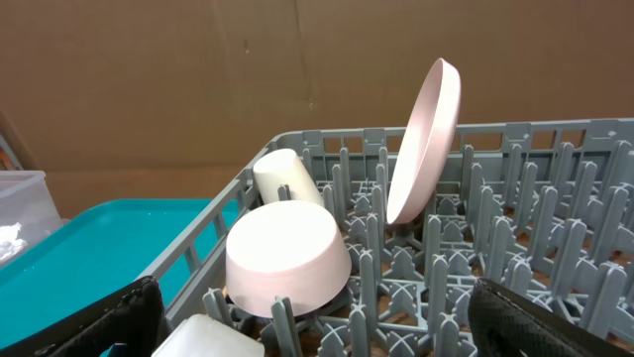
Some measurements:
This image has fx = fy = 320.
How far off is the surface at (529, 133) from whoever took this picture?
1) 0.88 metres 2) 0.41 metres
2
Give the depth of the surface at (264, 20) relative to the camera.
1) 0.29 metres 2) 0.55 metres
2
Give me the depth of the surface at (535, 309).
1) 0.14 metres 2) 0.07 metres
2
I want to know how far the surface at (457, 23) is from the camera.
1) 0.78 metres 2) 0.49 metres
2
